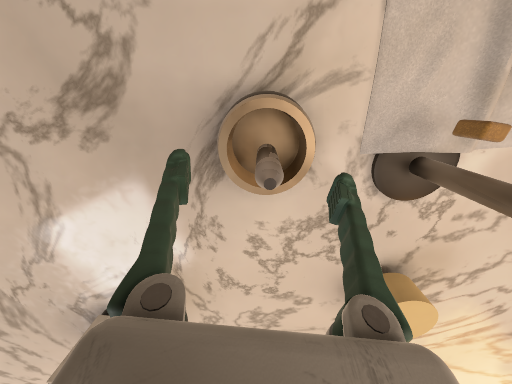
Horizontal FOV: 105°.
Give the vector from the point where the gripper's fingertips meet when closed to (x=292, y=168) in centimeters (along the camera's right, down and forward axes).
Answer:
(4.0, -1.5, 6.7)

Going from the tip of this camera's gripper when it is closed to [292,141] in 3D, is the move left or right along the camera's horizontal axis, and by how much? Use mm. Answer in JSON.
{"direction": "right", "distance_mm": 41}

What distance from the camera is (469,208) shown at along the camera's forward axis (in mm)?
315

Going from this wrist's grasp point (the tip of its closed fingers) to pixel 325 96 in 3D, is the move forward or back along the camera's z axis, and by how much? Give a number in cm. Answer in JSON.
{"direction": "forward", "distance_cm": 7.9}

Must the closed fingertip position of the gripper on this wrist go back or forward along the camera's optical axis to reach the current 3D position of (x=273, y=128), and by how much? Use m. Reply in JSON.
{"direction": "forward", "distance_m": 0.065}

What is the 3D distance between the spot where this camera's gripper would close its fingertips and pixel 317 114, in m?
0.15

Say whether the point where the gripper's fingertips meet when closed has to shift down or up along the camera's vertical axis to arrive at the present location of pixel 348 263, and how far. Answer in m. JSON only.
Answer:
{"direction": "down", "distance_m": 0.053}

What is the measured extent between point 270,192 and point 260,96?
0.10 metres

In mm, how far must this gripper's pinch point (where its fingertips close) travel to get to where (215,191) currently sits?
156

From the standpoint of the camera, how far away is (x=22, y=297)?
1.408 ft

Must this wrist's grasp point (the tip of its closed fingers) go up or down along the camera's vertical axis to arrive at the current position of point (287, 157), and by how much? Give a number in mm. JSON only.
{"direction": "up", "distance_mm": 31}

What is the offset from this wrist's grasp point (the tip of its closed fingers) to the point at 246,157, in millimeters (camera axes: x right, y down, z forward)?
(-18, -32, 81)

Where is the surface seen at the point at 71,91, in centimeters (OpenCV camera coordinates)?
(-24.7, -13.4, 26.1)

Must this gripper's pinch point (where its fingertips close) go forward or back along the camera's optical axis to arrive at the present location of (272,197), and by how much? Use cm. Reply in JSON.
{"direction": "forward", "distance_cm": 14.0}

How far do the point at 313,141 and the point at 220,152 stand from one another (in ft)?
0.33

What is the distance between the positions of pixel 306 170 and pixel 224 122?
102 mm

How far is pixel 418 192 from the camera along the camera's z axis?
29.3 centimetres

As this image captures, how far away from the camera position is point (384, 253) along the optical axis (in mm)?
356

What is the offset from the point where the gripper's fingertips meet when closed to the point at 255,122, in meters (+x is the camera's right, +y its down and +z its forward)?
(-0.006, -0.071, 0.063)

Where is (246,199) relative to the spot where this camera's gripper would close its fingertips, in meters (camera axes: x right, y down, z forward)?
(-0.021, 0.026, 0.143)
